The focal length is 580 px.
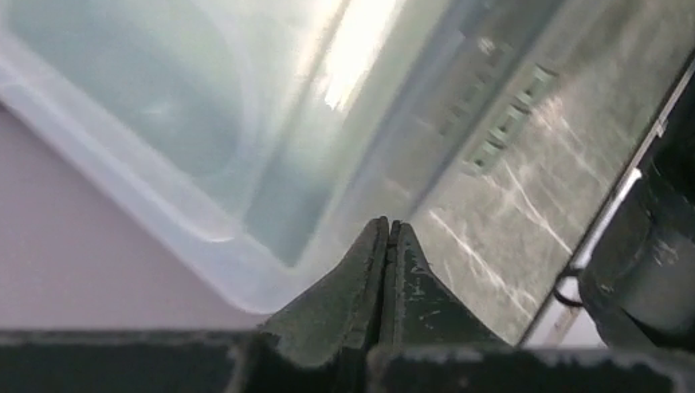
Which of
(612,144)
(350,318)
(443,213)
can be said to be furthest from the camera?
(443,213)

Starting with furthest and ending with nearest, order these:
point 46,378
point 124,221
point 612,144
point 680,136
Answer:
1. point 124,221
2. point 612,144
3. point 680,136
4. point 46,378

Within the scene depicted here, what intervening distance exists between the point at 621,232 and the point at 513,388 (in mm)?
208

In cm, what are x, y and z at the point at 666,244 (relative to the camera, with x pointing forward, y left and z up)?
(19.5, -11.3, -1.7)

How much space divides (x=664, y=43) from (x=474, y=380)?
317mm

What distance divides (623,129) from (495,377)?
327 mm

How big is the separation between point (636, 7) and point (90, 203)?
1.714 ft

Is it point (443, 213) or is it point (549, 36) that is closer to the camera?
point (549, 36)

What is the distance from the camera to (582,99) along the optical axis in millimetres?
323

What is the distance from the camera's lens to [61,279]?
1.701 feet

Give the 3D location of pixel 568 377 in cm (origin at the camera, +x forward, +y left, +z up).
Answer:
(3.2, -1.3, -1.0)

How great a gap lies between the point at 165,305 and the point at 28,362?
50.5cm

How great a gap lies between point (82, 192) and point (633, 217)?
54.6 centimetres

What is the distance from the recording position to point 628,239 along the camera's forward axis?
0.21 meters

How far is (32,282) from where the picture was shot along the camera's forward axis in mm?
509

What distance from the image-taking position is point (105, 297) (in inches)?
20.19

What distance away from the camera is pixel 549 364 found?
0.03 meters

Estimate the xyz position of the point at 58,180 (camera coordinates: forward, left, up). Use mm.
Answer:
(615, 287, 17)

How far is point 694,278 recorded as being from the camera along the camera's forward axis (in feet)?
0.61

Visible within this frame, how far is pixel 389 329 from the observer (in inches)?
3.22

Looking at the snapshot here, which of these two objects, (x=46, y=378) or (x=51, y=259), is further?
(x=51, y=259)

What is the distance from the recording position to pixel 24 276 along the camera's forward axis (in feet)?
1.68

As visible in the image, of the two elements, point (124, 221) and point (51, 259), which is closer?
point (51, 259)
